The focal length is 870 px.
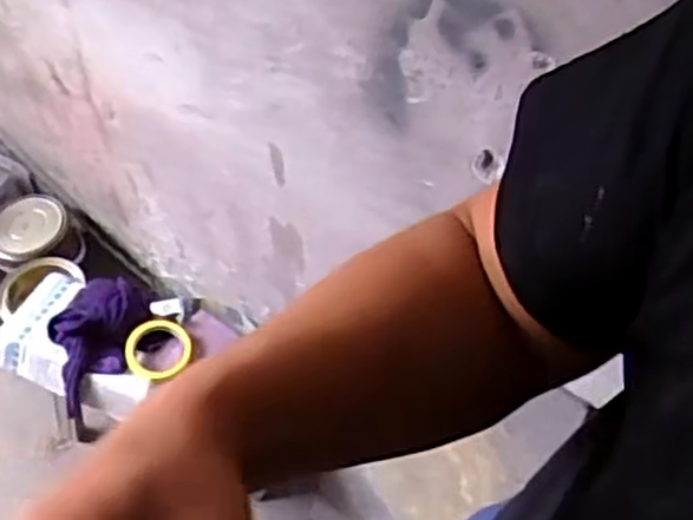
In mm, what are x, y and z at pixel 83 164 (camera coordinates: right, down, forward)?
(-497, -181, 1608)

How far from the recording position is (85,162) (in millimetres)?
1589

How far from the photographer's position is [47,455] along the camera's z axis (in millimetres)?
1537

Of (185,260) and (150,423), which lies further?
(185,260)

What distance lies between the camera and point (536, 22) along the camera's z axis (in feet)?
2.55

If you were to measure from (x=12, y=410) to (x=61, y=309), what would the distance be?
1.092ft

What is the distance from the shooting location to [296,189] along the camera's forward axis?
3.988 ft

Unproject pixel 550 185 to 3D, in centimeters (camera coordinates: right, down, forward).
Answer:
(8.4, -3.1, 36.5)

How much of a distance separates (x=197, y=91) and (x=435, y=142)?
1.295ft

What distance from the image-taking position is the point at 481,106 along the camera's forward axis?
0.89 m

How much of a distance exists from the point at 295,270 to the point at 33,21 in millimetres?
574

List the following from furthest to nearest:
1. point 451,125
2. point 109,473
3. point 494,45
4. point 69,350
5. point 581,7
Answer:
point 69,350, point 451,125, point 494,45, point 581,7, point 109,473

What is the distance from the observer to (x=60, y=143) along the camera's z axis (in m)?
1.60

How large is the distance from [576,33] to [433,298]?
0.46 m

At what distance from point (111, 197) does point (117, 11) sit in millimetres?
528

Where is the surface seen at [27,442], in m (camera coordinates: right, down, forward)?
(-0.582, 0.334, 1.564)

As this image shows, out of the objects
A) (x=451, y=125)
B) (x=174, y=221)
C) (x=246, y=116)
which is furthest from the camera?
(x=174, y=221)

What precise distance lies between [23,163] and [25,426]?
0.54 meters

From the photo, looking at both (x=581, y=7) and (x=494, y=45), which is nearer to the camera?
(x=581, y=7)

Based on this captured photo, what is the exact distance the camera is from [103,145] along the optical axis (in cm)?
148.8

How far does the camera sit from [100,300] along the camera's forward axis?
1.40m

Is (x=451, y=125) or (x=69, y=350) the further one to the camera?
(x=69, y=350)

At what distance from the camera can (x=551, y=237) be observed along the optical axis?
35.4 cm
